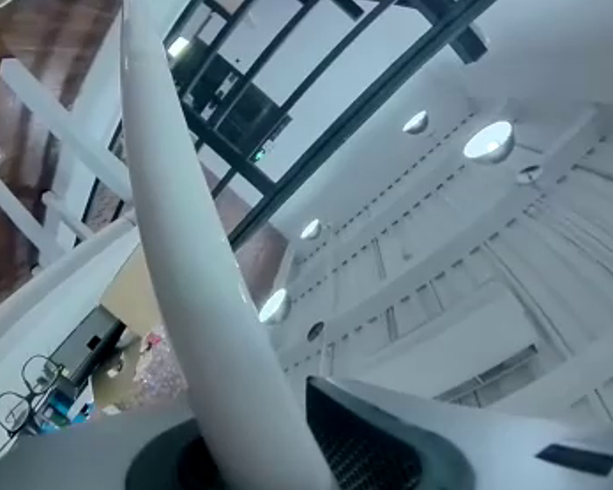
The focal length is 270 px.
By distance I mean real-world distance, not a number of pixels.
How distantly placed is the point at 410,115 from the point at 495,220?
3500mm

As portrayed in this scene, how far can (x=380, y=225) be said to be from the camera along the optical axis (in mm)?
4805

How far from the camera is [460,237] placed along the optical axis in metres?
2.692

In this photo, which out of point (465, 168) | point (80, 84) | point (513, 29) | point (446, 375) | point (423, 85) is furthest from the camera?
point (423, 85)

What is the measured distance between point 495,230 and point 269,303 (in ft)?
9.200

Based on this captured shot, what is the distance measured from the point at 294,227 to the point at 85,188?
5715mm

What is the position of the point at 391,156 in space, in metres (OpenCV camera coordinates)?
(1.862, -1.929, 5.535)

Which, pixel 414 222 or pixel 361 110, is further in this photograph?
pixel 414 222

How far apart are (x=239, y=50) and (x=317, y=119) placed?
2184 millimetres

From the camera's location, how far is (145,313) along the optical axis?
1.784 ft

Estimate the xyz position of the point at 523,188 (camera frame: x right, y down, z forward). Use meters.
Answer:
(2.275, -0.574, 2.322)

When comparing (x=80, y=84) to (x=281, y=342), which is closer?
(x=80, y=84)

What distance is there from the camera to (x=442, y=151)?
191.14 inches

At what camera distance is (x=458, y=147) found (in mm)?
4295

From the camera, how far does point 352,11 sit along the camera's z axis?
8.000 ft

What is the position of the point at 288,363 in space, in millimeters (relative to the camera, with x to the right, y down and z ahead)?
(-275, 1879, 4039)

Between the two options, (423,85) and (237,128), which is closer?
(423,85)

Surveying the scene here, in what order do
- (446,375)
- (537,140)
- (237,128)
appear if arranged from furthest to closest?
(237,128) > (537,140) > (446,375)

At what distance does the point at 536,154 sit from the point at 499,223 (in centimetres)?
126.5

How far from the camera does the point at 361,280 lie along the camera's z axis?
4278 mm

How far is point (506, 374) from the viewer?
156.5 cm

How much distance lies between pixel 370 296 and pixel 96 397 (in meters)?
3.047

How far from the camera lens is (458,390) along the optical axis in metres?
1.669
